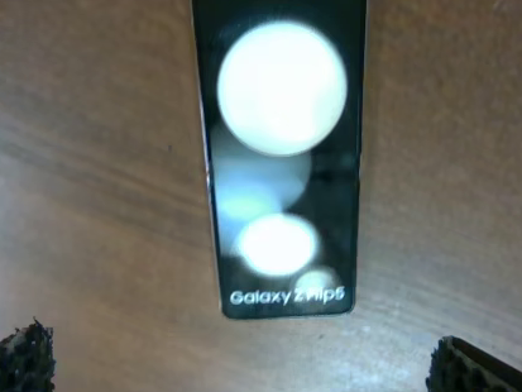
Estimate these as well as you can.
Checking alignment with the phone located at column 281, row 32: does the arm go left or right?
Right.
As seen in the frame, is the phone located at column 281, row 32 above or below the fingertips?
Above.
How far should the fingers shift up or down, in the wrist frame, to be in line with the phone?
Up: 6 cm.
